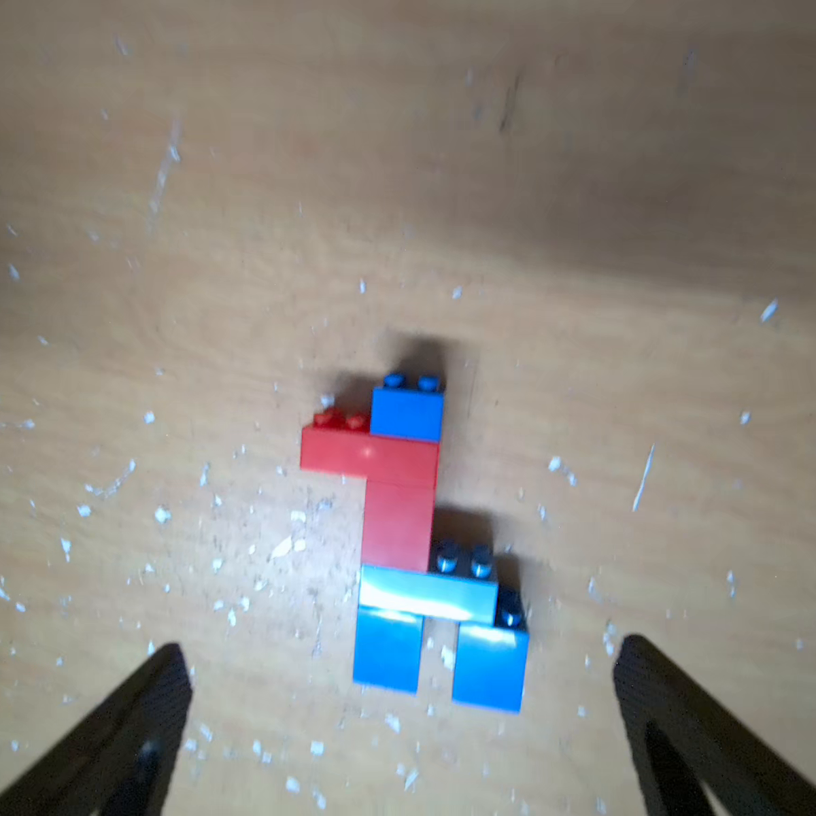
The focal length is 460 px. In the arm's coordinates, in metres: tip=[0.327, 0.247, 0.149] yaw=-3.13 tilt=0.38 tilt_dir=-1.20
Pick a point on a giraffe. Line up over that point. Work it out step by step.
Giraffe: at (409, 538)
Going straight down, the gripper lands at: (426, 504)
Offset right in the picture ~ -0.008 m
Offset up in the picture ~ -0.016 m
Picture right, in the arm's axes = (cos(yaw), sin(yaw)) = (cos(-3.13), sin(-3.13)) = (-1.000, -0.012)
Picture up, in the arm's axes = (-sin(yaw), cos(yaw)) = (0.012, -1.000)
Move = offset right * picture right + offset up * picture up = -0.008 * (-1.000, -0.012) + (-0.016) * (0.012, -1.000) = (0.008, 0.016) m
Target = tip + move = (0.327, 0.247) + (0.008, 0.016) = (0.335, 0.263) m
Length of the move = sqrt(0.008**2 + 0.016**2) = 0.018 m
Already lined up (within 0.02 m)? 0.018 < 0.02, so yes
